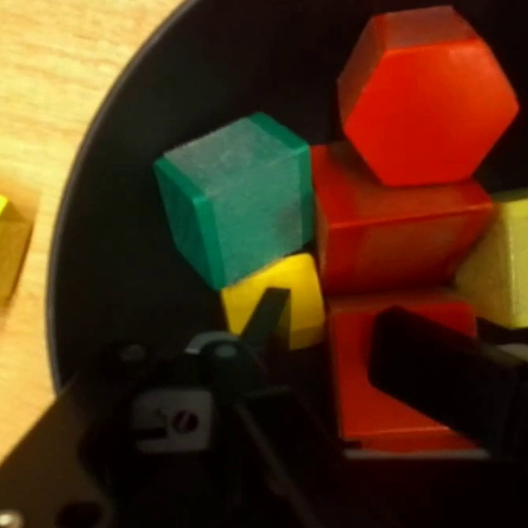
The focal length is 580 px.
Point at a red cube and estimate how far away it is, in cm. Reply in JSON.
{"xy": [380, 422], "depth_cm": 15.7}
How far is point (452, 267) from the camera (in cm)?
16.5
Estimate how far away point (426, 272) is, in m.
0.166
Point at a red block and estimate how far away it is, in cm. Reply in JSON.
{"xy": [429, 106], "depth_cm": 13.6}
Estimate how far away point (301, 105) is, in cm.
16.5
